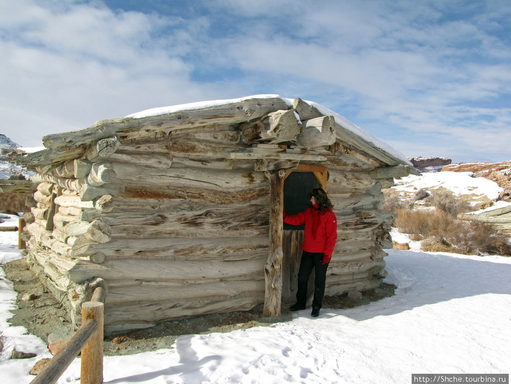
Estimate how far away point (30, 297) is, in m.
5.656
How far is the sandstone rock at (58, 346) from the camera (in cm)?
377.3
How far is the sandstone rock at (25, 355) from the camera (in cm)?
368.4
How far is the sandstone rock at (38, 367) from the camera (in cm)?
344.9
